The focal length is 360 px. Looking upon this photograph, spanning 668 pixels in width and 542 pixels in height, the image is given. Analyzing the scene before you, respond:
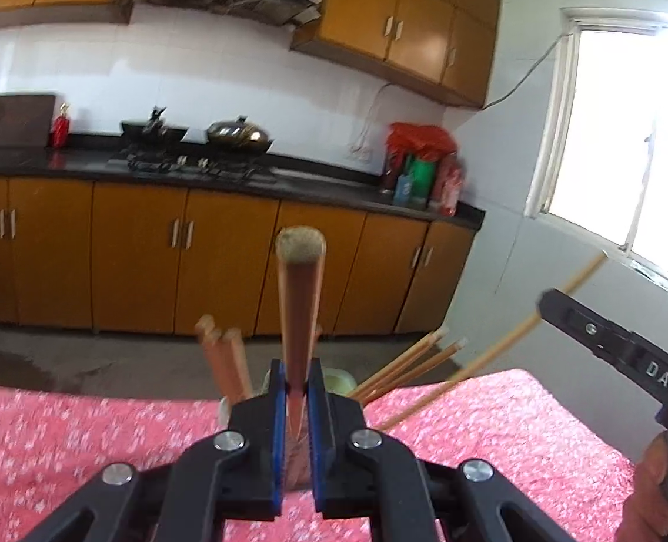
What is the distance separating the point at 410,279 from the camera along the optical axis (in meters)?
1.880

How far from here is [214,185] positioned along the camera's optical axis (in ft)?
4.221

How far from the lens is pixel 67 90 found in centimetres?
126.6

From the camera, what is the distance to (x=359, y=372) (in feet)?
5.489

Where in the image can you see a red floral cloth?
(3, 456)

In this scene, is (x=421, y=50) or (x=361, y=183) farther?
(x=361, y=183)

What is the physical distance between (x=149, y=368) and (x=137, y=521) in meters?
1.463

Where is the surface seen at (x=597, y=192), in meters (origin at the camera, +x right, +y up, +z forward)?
(1.306, 0.387, 1.397)

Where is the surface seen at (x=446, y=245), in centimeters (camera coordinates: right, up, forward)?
(60.4, 14.0, 188.1)

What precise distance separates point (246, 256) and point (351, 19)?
121.1cm

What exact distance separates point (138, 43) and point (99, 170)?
0.821 metres

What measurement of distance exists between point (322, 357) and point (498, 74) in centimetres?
190.1

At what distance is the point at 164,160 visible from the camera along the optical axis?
133.9 centimetres

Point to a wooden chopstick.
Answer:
(299, 310)

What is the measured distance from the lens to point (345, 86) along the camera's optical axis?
1.875m

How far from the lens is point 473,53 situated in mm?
1704

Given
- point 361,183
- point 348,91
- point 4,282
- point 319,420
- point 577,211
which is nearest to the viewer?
point 319,420

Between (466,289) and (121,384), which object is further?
(466,289)

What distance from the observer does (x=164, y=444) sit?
0.354 m
